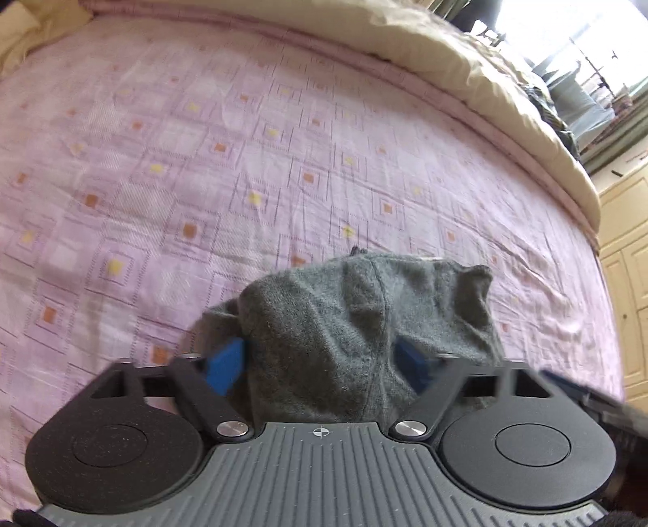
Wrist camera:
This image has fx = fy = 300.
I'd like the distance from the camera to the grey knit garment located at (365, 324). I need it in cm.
It's 16.9 cm away.
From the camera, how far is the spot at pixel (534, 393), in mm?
About 71 mm.
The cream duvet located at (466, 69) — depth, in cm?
Maybe 41.2 cm.
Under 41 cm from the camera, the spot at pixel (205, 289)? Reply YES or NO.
YES
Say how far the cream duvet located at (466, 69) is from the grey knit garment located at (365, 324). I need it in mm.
roughly 520 mm
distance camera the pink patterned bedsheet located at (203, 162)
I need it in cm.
Close to 21.3 cm.
